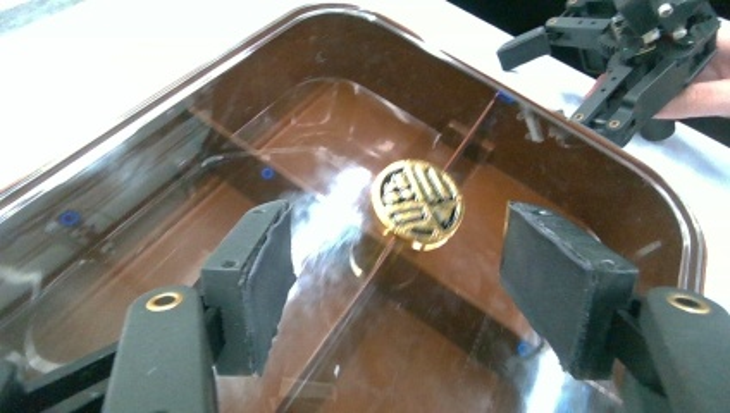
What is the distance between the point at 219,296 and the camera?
0.071m

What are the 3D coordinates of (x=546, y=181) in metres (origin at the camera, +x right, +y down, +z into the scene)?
(0.118, -0.017, 0.243)

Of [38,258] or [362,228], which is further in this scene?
[362,228]

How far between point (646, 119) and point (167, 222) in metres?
0.294

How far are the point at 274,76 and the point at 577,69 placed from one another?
0.866 ft

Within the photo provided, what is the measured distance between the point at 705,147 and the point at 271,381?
0.391 m

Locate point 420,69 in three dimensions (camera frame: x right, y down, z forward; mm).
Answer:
(36, -88, 239)

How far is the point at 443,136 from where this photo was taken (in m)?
0.262

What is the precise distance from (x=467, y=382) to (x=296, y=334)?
89mm

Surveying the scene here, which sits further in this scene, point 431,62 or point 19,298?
point 431,62

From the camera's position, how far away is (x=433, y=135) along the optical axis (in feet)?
0.865

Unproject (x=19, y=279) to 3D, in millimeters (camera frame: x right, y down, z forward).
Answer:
(-151, 32, 162)

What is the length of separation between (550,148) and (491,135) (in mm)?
36

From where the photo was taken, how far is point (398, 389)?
0.180 meters

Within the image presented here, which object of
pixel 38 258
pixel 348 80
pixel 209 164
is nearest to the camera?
pixel 38 258

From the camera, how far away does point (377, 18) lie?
9.12 inches

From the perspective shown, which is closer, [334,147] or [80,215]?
[80,215]

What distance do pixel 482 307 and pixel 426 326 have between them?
36 millimetres

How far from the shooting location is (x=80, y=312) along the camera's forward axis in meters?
0.172

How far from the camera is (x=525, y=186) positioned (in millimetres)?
254

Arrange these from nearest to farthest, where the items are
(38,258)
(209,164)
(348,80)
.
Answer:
1. (38,258)
2. (209,164)
3. (348,80)

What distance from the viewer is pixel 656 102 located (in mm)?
234

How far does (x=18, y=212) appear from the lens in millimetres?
138
